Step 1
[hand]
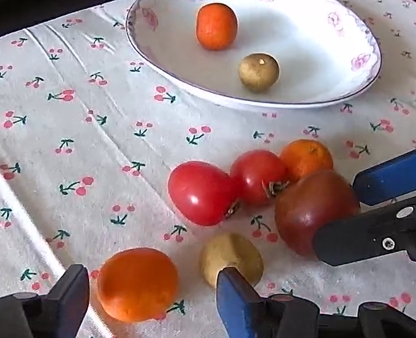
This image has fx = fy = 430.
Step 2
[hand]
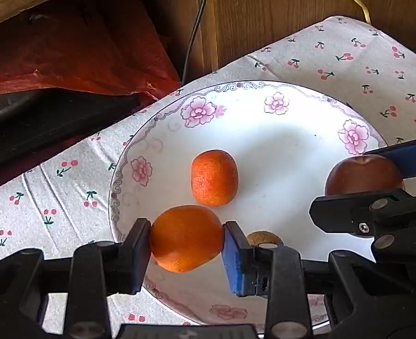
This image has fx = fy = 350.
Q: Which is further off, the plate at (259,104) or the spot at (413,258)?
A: the plate at (259,104)
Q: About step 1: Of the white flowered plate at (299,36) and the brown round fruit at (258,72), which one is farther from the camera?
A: the white flowered plate
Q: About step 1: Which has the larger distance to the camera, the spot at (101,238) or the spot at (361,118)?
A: the spot at (361,118)
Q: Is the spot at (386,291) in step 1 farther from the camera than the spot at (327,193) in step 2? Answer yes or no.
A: yes
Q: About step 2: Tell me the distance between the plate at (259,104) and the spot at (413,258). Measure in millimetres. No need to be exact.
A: ~190 millimetres
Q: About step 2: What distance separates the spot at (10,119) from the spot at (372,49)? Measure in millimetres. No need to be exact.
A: ~394 millimetres
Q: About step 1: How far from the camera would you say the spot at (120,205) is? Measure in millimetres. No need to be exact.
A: ~215 millimetres
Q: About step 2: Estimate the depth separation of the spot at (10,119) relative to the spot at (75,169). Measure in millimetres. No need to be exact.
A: ~87 millimetres
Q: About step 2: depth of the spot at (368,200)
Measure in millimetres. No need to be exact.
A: ~131 millimetres
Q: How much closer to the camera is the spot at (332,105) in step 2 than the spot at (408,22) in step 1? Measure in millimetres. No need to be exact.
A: 145 millimetres
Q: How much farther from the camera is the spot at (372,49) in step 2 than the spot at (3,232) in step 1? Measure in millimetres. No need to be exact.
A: 118 millimetres
